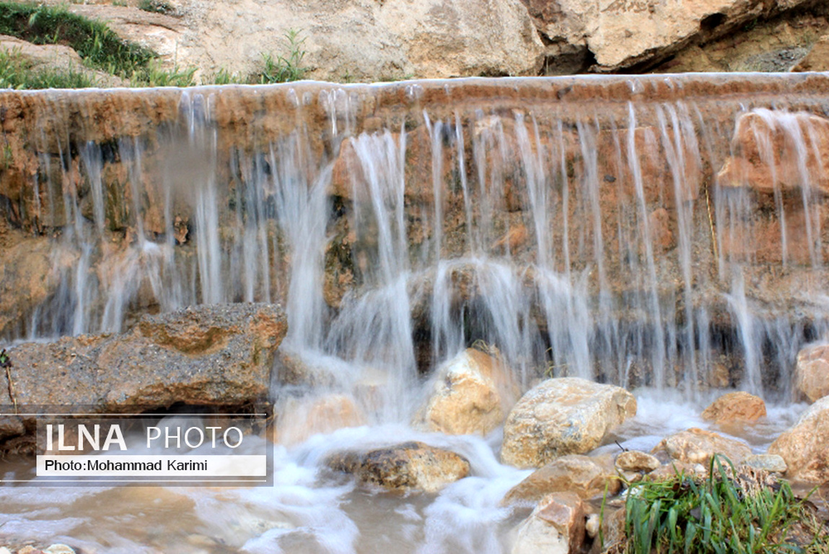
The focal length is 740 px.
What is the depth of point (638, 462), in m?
3.43
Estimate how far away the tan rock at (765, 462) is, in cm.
330.7
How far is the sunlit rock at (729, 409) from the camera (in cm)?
438.3
